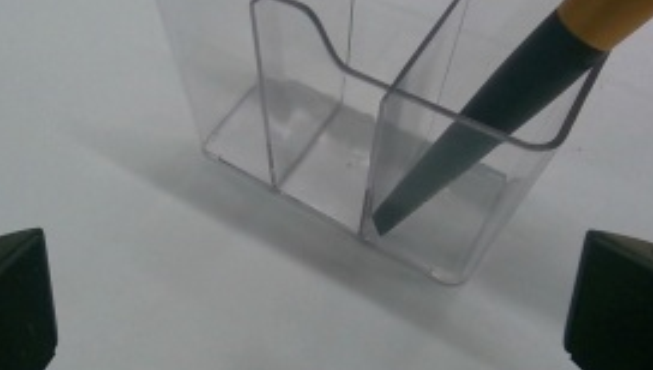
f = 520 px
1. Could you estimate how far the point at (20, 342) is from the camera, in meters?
Maybe 0.073m.
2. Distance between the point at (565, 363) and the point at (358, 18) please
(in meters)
It's about 0.148m.
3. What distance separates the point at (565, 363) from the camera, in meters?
About 0.188m.
